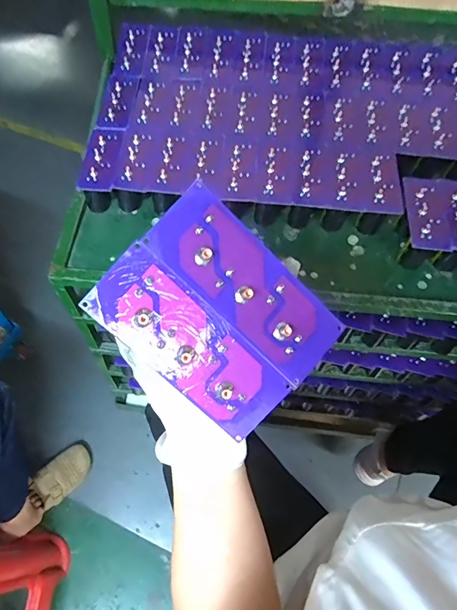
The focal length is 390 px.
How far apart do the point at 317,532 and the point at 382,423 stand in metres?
0.585

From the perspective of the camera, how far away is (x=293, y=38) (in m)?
0.792

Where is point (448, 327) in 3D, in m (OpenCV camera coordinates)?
(0.332, 0.038, 0.626)

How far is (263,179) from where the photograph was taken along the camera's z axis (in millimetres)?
628

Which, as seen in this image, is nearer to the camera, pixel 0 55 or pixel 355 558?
pixel 355 558

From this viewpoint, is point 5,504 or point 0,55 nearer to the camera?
point 5,504

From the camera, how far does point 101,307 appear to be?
0.779ft

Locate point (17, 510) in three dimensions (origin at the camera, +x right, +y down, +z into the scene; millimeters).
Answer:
(-483, 470, 831)

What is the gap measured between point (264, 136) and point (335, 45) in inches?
10.50

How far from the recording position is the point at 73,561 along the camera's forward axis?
94.2 centimetres

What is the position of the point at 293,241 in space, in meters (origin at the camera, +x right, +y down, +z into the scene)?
(0.098, -0.095, 0.629)

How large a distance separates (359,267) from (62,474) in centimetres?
90.6

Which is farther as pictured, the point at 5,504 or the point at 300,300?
the point at 5,504

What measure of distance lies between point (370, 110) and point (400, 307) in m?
0.371

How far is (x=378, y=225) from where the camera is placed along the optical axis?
66.9cm

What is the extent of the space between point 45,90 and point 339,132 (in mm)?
2392

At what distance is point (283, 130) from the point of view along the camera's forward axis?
27.24 inches

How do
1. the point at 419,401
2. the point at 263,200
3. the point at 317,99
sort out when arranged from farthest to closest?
the point at 419,401
the point at 317,99
the point at 263,200

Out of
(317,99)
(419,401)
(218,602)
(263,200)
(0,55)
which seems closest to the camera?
(218,602)

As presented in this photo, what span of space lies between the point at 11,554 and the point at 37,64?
2.546 m

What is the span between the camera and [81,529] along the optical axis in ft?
3.170

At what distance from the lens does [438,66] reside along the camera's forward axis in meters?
0.801

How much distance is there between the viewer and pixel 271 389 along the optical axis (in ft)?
0.859
